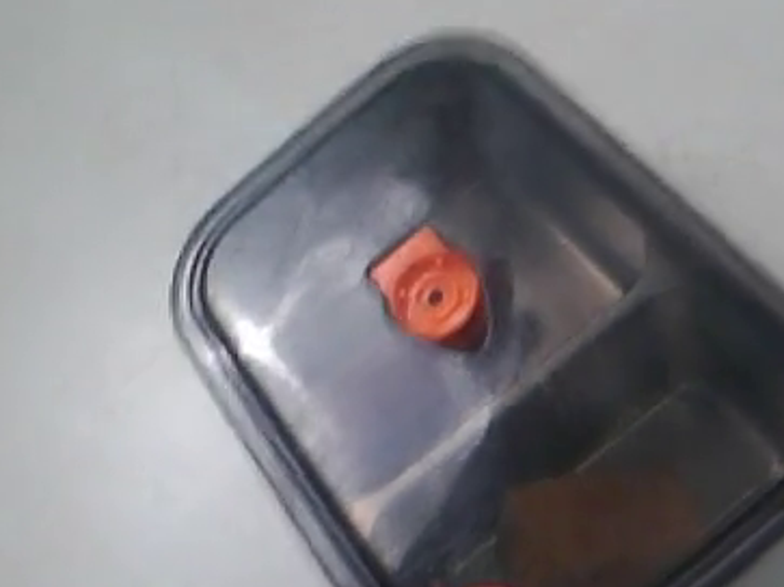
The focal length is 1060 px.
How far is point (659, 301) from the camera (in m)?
0.344
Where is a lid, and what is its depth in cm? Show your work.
Position in the image: (495, 365)
Edges: (307, 534), (686, 206)
Size in pixels = √((686 − 307)² + (534 − 206)²) = 501 px
True size ≈ 15.6 cm
Distance from the camera = focal length × true size ÷ size in pixels = 1060 × 15.6 ÷ 501 = 33.0 cm
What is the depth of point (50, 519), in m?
0.449
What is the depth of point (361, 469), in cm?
35.6
